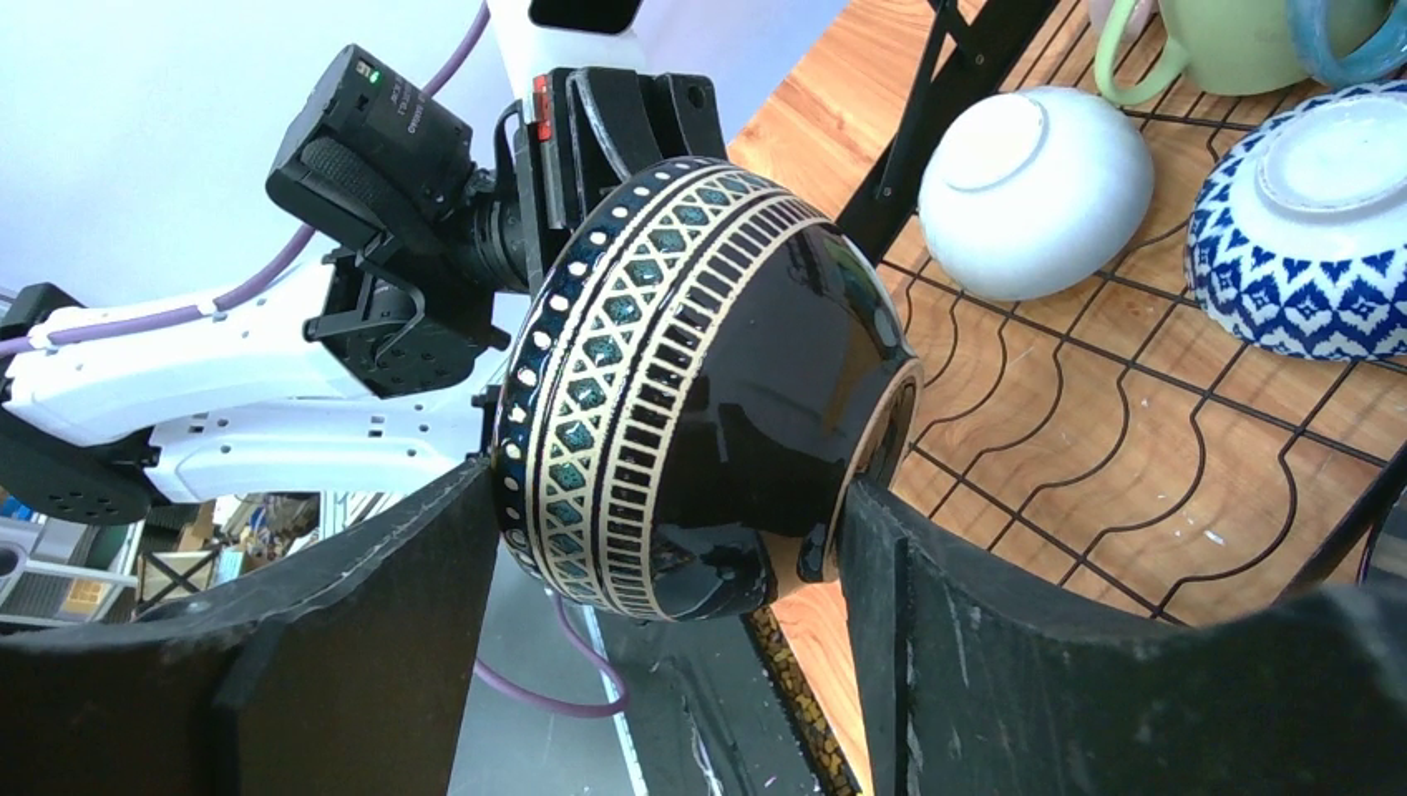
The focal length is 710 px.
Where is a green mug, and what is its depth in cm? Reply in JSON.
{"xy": [1228, 48], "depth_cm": 31.3}
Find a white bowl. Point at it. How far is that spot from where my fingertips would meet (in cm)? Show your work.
Where the fingertips would meet: pixel (667, 480), depth ≈ 14.9 cm
White bowl: pixel (1037, 178), depth ≈ 34.1 cm
Forward = object depth - fingertip depth = 34.1 - 14.9 = 19.2 cm
Right of the fingertips ≈ 17.0 cm
Down from the fingertips ≈ -12.2 cm
Straight-line distance = sqrt(forward^2 + right^2 + down^2) = sqrt(19.2^2 + 17.0^2 + (-12.2)^2) = 28.4 cm
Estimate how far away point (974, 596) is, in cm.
7.8
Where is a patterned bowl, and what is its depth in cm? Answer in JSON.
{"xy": [710, 380], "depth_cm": 12.1}
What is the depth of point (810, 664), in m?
0.42
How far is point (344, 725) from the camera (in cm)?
8.3
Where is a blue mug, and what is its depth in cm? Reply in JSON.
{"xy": [1351, 65], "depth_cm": 28.6}
